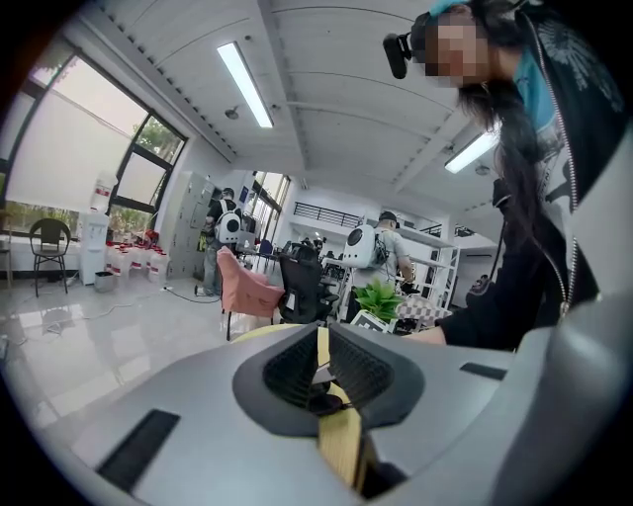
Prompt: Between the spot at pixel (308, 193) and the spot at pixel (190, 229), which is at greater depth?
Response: the spot at pixel (308, 193)

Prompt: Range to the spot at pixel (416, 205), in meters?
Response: roughly 2.8 metres

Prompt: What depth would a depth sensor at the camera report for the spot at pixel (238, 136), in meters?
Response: roughly 2.3 metres

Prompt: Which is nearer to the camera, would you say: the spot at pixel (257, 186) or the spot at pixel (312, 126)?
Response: the spot at pixel (312, 126)

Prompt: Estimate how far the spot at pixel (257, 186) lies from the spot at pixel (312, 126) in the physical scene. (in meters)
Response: roughly 3.5 metres

